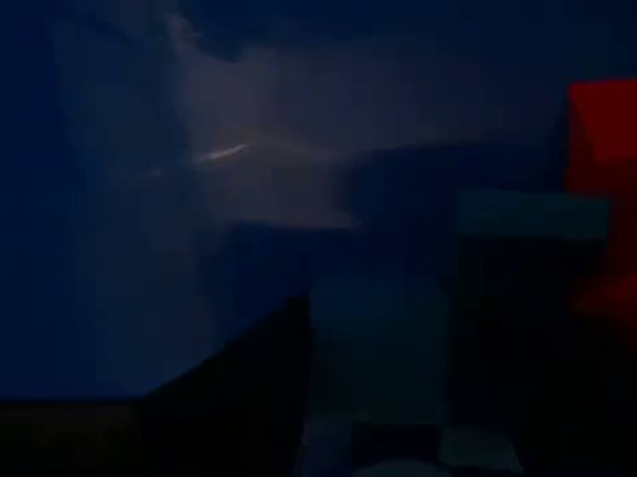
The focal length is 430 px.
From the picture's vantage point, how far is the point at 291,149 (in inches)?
4.66

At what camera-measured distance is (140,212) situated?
0.128 m

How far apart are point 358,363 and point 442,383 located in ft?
0.065

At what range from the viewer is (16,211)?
0.136 metres

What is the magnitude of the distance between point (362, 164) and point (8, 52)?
10.8 cm

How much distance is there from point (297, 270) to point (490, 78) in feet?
0.233

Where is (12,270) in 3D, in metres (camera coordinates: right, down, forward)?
(-0.092, 0.010, 0.137)

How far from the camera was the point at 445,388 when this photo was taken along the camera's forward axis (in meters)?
0.098

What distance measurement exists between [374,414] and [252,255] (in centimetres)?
5.3

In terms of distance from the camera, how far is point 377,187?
0.374 ft

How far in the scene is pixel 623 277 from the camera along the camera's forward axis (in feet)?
0.269

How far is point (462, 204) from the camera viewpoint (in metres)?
0.095

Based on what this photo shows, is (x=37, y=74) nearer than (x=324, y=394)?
No

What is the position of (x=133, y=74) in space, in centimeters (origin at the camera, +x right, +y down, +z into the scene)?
(-5.1, -4.6, 12.5)

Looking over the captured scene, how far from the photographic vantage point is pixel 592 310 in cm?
8.4

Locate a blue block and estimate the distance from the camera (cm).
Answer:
(377,345), 9.8 cm

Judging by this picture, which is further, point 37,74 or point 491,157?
point 37,74

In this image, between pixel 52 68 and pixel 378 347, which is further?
pixel 52 68
